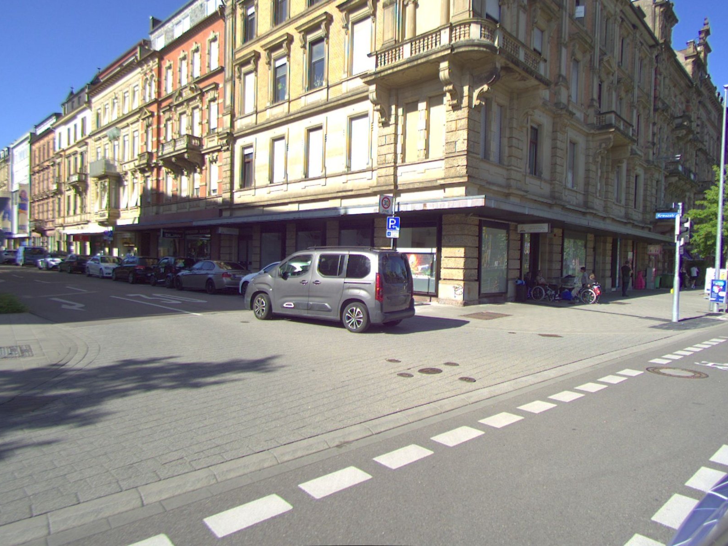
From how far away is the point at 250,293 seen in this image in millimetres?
11287

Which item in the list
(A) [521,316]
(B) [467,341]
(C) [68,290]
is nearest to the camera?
(B) [467,341]

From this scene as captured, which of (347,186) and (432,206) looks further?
(347,186)

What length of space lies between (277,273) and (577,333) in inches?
290

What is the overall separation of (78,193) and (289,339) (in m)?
45.6

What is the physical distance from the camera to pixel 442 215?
16.2m

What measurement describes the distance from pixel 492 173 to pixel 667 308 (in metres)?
8.19

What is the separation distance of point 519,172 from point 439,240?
186 inches

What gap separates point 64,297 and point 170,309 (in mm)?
6427

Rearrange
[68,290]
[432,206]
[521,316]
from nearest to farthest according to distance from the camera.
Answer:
[521,316]
[432,206]
[68,290]

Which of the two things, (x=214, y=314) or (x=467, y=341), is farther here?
(x=214, y=314)

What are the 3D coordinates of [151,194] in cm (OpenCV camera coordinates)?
(-1548, -548, 3271)

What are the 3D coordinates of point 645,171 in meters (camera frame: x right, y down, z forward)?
(19.02, -6.60, 30.54)

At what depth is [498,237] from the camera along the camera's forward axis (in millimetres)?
17939

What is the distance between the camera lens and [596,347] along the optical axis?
8.52 metres

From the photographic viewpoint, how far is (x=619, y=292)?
23.9m

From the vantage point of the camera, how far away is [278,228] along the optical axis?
22.6 m

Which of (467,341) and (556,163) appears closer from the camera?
(467,341)

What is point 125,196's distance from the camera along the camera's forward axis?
122ft

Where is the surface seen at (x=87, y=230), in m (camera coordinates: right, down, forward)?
(-22.93, -3.40, 37.28)

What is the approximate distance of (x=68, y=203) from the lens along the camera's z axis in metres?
48.2

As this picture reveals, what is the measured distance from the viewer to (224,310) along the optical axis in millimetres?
12706

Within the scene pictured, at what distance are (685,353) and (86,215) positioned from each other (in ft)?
158
